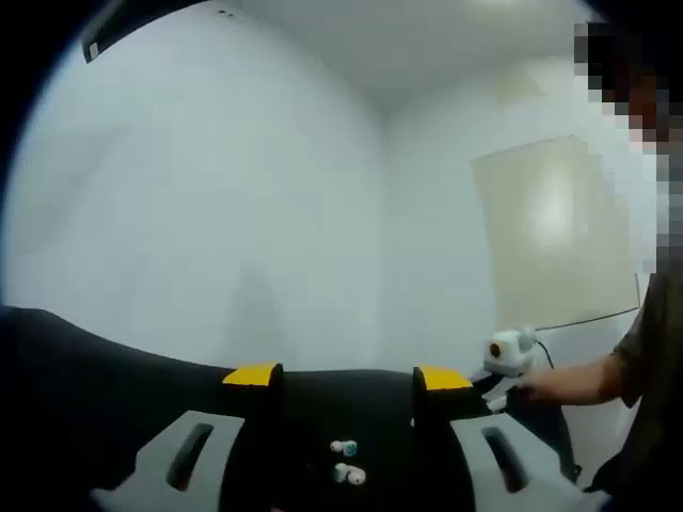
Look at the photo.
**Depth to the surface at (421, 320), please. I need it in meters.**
Approx. 0.817 m.

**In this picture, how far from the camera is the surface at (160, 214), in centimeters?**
Approx. 41.3 cm.

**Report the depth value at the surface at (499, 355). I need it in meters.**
Approx. 0.255 m.

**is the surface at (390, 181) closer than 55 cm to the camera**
Nope.

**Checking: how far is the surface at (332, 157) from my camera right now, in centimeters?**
Approx. 89.9 cm.

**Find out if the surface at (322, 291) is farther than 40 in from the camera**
Nope.

